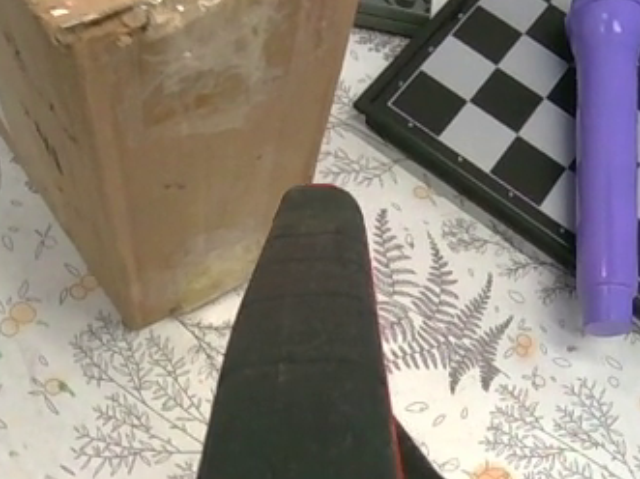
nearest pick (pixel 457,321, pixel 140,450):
pixel 140,450
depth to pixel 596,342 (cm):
42.8
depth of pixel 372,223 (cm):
44.2
